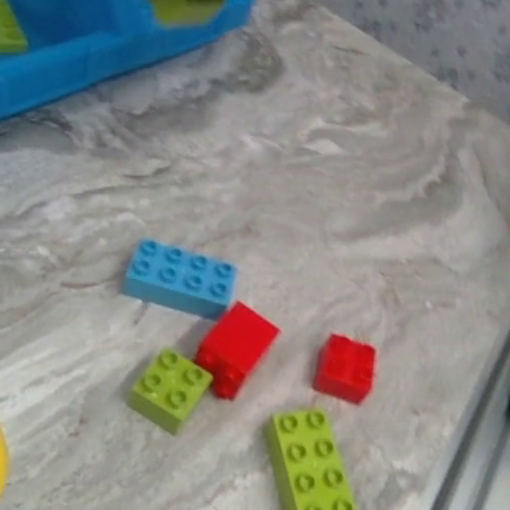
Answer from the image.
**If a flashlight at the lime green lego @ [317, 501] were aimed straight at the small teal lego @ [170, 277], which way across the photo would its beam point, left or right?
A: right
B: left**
B

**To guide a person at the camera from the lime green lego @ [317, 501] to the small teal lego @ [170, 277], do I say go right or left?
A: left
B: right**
A

